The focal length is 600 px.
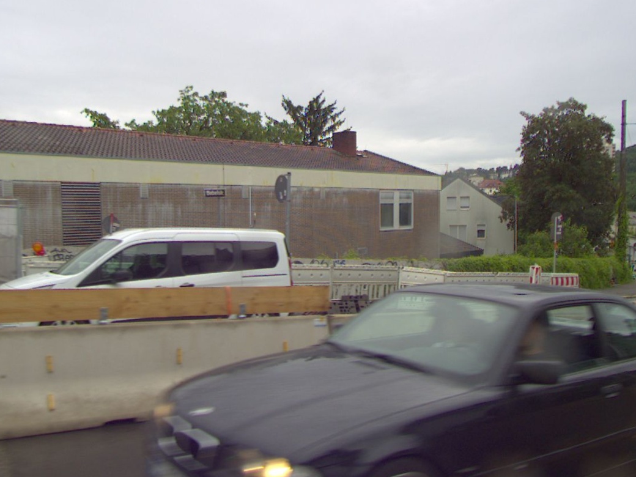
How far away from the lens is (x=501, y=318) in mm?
5089

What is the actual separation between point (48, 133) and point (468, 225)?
4681cm

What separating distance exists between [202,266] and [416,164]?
1200 inches

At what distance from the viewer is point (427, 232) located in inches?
1444

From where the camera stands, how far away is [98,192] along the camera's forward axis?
809 inches

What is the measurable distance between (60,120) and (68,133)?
229 centimetres

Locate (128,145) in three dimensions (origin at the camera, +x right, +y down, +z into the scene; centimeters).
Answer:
(-758, -357, 2359)

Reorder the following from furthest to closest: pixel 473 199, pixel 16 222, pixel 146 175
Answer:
pixel 473 199
pixel 146 175
pixel 16 222

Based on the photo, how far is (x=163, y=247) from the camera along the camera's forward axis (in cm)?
886

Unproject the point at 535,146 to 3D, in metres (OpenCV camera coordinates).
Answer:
(20.24, -8.28, 59.19)

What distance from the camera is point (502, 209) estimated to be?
5685cm

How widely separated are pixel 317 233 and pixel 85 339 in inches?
960

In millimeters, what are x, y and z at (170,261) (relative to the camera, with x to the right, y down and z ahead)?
(-2228, 332, 8905)

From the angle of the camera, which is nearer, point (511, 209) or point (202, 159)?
point (202, 159)

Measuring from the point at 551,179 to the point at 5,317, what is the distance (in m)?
56.4

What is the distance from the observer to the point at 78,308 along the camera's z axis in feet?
16.6

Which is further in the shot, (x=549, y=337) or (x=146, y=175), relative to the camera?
(x=146, y=175)

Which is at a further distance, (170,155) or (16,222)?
(170,155)

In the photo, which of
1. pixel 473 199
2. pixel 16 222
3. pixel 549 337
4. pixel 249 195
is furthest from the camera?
pixel 473 199

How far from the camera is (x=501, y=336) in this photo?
17.0 feet

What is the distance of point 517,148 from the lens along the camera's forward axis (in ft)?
193

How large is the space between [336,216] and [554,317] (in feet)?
81.1

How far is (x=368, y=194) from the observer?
32.3m
